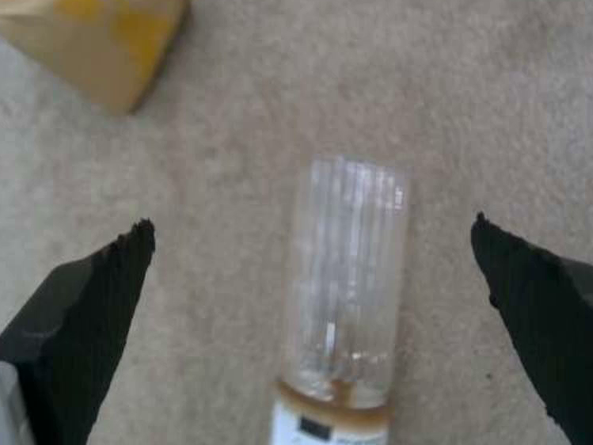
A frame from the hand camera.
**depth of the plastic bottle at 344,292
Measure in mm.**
198 mm

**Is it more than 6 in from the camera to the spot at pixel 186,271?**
yep

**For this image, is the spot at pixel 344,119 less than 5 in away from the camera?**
nope

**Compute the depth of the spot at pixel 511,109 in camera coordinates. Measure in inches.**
7.7 in

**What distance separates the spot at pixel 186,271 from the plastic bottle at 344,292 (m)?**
0.102 m

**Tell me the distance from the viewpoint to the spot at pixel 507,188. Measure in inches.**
7.6 in

